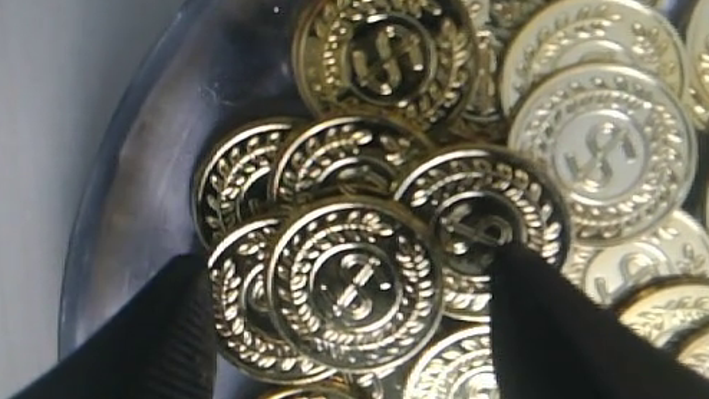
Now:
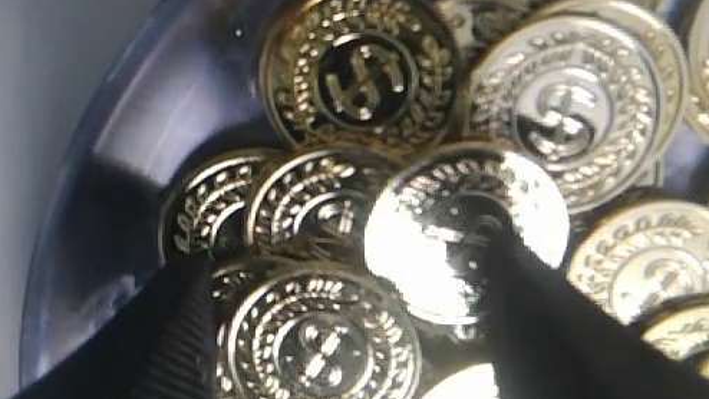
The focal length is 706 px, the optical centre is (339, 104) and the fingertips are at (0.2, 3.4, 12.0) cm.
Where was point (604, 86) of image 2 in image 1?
[609, 79]
